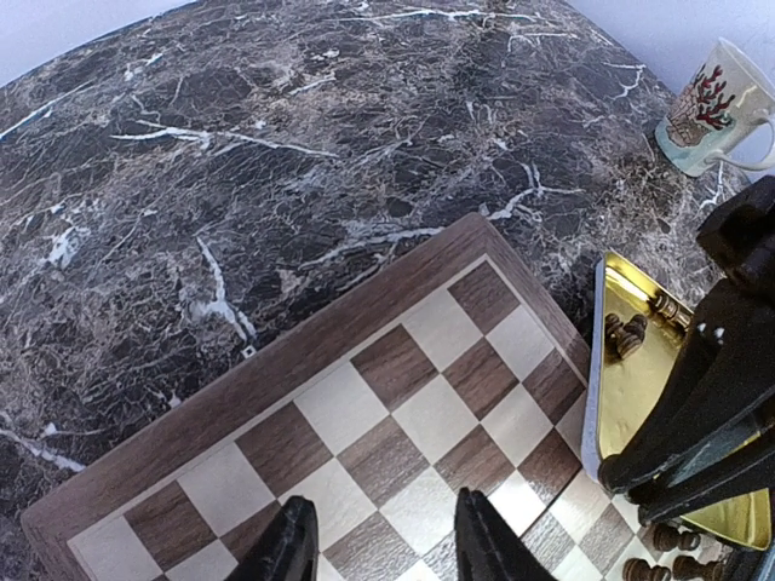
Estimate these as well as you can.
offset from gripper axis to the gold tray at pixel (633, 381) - Right 14.7 cm and down 4.6 cm
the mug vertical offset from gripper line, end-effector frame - Up 14.6 cm
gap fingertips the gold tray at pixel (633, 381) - 18.8 cm
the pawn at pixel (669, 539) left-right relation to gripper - Right
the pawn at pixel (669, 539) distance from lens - 16.3 cm
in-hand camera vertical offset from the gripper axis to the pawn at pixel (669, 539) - Down 10.5 cm
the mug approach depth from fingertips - 26.1 cm
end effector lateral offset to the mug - Right 31.8 cm
